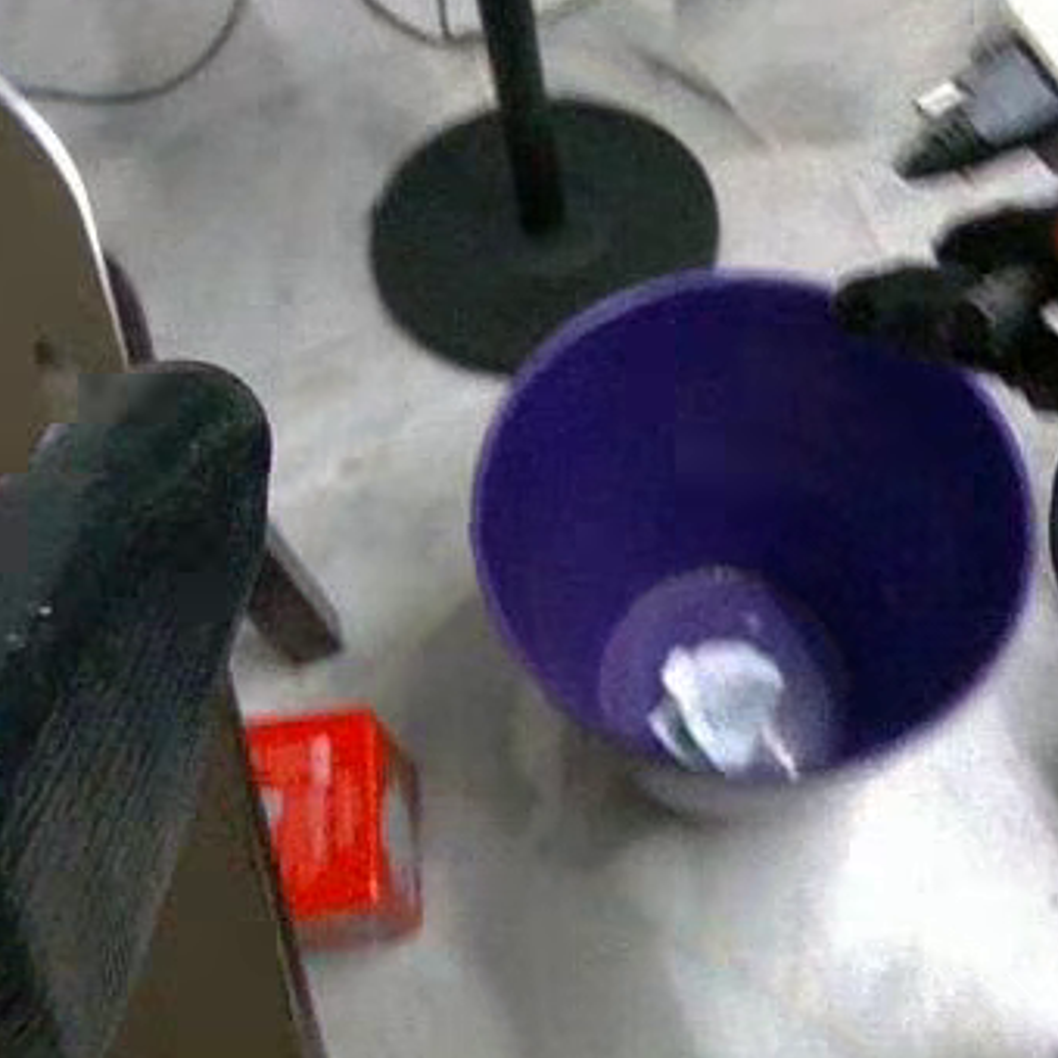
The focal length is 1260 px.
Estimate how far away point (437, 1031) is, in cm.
76.5
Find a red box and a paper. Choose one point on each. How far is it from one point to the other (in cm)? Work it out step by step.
Red box: pixel (331, 810), depth ≈ 72.3 cm
Paper: pixel (723, 704), depth ≈ 82.1 cm
Difference in the image plane ≈ 23.9 cm
Depth difference = 82.1 - 72.3 = 9.8 cm
Straight-line distance = √(difference in the image plane² + depth difference²) = √(23.9² + 9.8²) = 25.8 cm
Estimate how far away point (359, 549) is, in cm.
91.0
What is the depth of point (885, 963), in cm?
77.0
